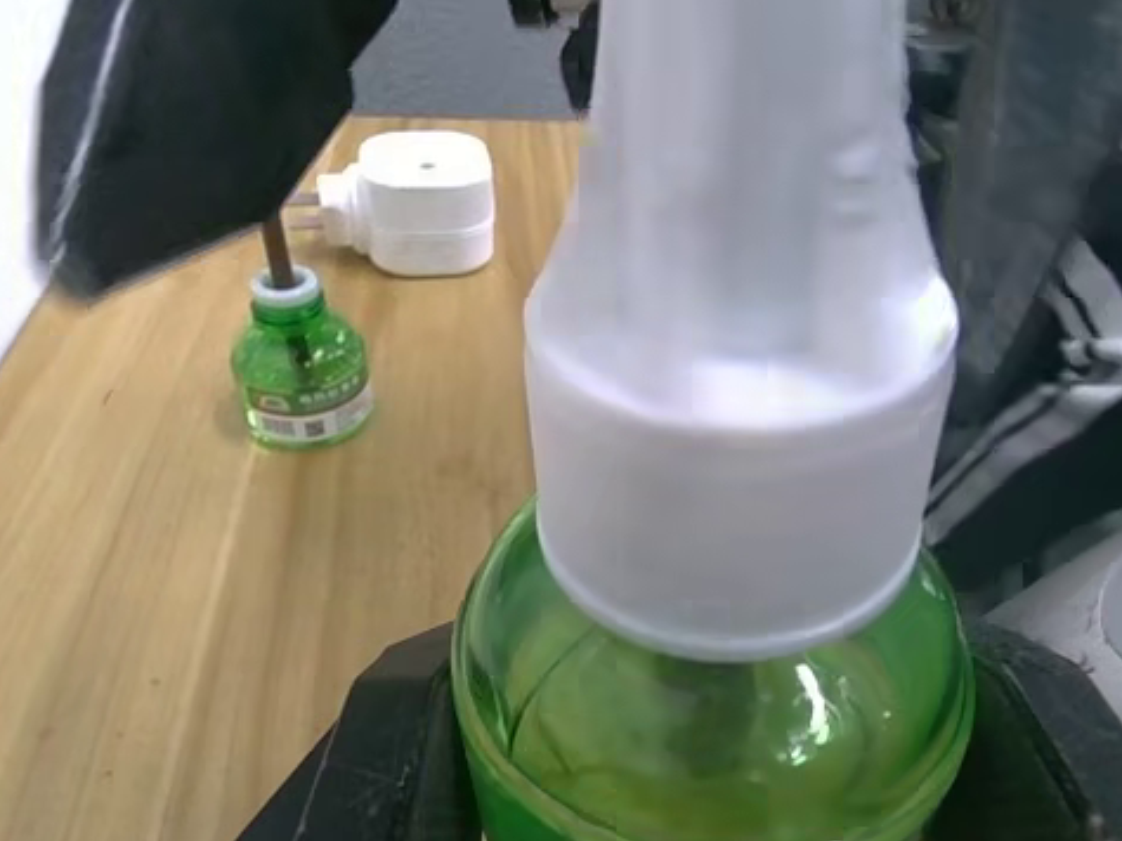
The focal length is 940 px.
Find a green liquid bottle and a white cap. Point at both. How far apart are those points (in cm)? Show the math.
Green liquid bottle: at (698, 820), depth ≈ 6.4 cm
White cap: at (745, 320), depth ≈ 5.1 cm
Offset in the image plane ≈ 3.1 cm
Depth offset = 6.4 - 5.1 = 1.3 cm
Straight-line distance = √(offset in the image plane² + depth offset²) = √(3.1² + 1.3²) = 3.4 cm
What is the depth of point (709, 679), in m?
0.061
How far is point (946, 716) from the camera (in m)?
0.069
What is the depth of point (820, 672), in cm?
6.3
